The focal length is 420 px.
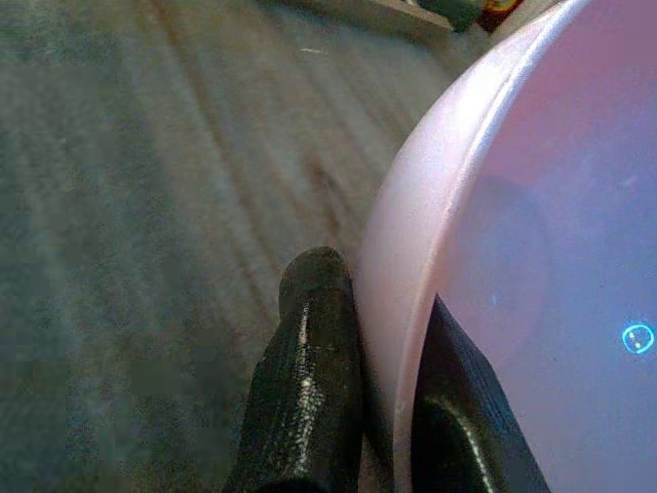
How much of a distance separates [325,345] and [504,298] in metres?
0.083

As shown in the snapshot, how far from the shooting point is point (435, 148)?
68 mm

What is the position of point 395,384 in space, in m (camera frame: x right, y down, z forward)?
(0.010, 0.021, 0.060)

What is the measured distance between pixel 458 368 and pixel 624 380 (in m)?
0.111

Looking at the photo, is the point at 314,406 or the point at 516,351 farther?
the point at 516,351

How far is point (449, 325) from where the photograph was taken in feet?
0.220

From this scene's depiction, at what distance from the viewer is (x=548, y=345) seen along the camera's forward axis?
0.132 m

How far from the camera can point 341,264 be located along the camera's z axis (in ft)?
0.288

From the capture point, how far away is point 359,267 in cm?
8.2

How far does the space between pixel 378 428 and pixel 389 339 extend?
0.56 inches

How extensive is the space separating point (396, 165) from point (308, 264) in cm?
2.7

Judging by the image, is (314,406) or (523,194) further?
(523,194)

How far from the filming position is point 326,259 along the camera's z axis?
0.286 feet

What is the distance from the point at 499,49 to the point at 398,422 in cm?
6.3

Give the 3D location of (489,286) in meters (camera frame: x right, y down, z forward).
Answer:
(0.047, 0.013, 0.123)

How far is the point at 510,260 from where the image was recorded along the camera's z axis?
0.125 metres

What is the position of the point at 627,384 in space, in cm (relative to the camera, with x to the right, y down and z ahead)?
(9.8, 4.7, 13.5)

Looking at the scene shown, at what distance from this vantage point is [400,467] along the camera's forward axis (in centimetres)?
6.1

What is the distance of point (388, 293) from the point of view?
6.5 centimetres

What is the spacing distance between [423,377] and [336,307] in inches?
0.70

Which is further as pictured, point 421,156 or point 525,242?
point 525,242
